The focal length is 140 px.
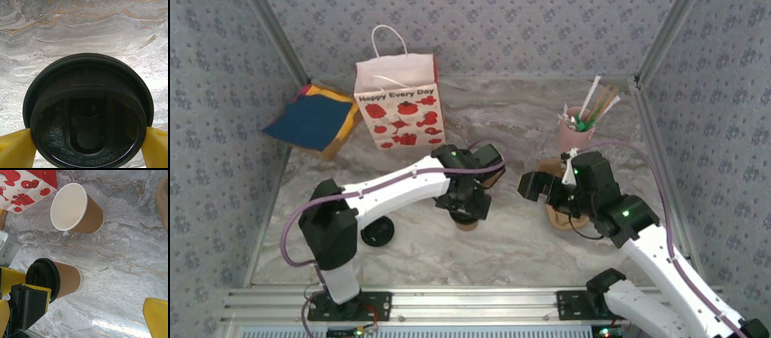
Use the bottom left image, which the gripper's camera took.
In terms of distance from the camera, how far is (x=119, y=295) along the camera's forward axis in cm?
27.0

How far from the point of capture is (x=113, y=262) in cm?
28.3

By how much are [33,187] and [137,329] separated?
426mm

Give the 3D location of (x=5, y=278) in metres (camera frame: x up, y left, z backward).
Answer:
(-0.045, 0.141, -0.237)

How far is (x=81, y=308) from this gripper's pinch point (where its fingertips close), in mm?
242

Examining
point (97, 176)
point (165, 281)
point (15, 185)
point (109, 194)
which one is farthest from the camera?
point (15, 185)

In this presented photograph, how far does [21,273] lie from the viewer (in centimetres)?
26.2

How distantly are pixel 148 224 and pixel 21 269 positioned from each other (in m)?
0.42

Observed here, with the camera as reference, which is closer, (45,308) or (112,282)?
(45,308)

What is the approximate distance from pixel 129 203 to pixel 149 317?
0.24 m

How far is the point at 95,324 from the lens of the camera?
0.29 meters

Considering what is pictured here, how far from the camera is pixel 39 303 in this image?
18.8 cm

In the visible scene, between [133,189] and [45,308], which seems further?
[133,189]

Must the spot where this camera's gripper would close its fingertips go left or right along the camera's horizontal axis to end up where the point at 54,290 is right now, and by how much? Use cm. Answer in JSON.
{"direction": "left", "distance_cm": 4.6}

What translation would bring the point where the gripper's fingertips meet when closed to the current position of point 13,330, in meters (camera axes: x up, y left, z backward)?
(-0.063, 0.086, -0.076)

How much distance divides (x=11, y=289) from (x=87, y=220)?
16.5 centimetres

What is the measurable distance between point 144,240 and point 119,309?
137 millimetres

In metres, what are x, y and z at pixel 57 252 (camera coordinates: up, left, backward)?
(0.003, 0.075, -0.380)

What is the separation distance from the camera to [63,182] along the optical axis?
0.39m

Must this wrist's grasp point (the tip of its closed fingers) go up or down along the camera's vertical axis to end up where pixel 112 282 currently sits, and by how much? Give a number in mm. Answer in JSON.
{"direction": "down", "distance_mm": 22}

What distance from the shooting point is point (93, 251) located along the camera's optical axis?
314mm

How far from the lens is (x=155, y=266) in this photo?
0.785 feet

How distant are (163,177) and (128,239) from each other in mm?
110

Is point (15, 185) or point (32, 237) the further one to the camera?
point (32, 237)

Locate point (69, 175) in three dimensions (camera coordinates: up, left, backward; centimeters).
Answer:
(22.2, 4.2, -38.3)

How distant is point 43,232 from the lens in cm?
42.6

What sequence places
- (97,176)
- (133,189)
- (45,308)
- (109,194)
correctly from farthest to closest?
(97,176) > (109,194) > (133,189) > (45,308)
